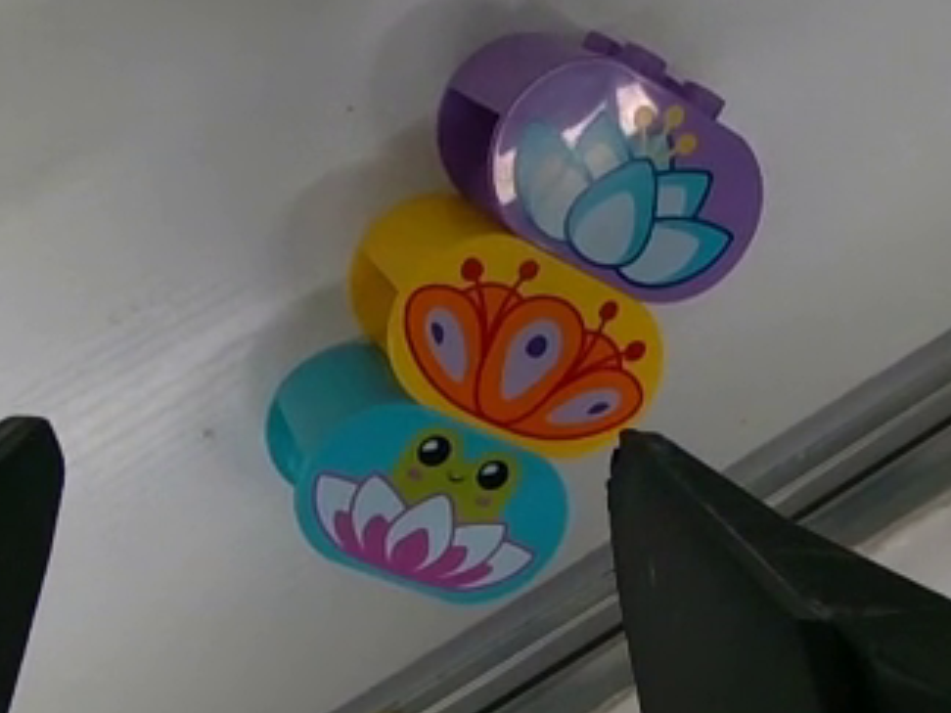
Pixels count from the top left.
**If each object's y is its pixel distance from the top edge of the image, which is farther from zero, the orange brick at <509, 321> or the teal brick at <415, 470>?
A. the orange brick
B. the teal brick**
B. the teal brick

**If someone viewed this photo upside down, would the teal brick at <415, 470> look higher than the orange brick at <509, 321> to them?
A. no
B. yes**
B. yes

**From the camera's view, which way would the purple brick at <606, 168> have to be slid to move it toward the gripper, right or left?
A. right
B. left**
B. left

